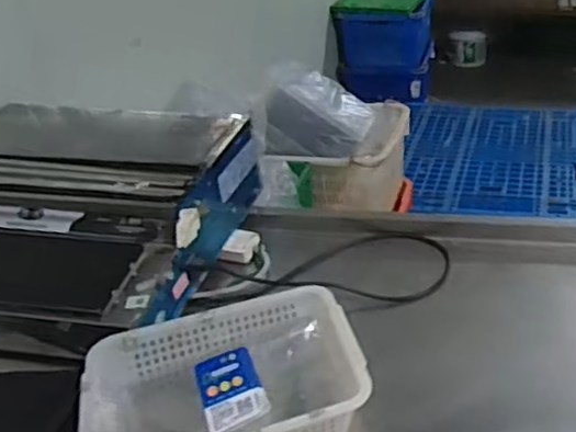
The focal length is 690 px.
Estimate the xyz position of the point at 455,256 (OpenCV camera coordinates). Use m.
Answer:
(0.281, 0.066, 1.122)

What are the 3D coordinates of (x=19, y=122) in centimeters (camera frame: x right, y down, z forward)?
(-47.5, -17.9, 137.3)

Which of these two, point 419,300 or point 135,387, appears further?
point 419,300

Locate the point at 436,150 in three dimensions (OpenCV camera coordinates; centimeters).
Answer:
(62.4, -27.3, 280.2)

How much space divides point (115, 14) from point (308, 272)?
886mm

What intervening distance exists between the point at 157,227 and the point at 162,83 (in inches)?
32.46

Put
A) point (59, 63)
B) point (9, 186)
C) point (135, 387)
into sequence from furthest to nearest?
point (59, 63), point (9, 186), point (135, 387)

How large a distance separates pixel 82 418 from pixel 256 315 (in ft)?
0.81

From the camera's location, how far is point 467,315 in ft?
3.33

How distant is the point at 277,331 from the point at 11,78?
83.7 centimetres

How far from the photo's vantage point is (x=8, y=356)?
3.459 ft

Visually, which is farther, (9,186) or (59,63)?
(59,63)

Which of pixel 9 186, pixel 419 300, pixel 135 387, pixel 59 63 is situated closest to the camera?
pixel 135 387

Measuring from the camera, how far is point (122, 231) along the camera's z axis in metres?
1.10

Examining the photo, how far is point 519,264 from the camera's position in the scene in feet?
3.57

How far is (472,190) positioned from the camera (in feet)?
8.40

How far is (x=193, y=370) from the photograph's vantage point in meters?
0.94

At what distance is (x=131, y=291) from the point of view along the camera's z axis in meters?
1.01

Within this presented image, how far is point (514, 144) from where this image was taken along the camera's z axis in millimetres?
2784

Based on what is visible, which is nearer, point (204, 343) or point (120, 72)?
point (204, 343)

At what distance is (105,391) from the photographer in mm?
923

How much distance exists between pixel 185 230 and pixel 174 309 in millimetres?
115

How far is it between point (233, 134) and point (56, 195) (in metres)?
0.28
